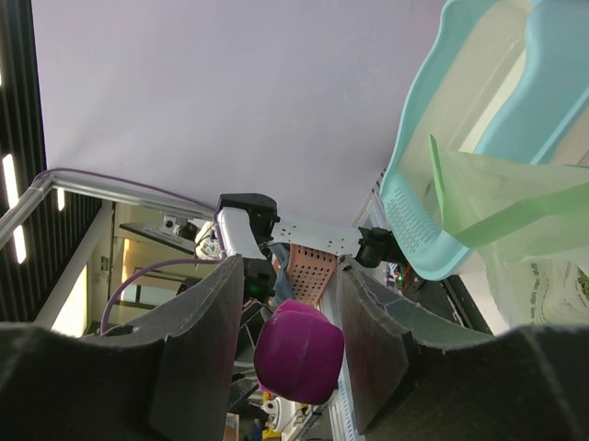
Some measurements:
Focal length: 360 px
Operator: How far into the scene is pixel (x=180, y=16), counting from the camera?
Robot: 0.779 m
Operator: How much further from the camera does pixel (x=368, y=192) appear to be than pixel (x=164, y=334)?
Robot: 1.048 m
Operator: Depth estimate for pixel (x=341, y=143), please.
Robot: 1.004 m
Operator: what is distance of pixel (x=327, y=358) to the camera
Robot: 0.129 m
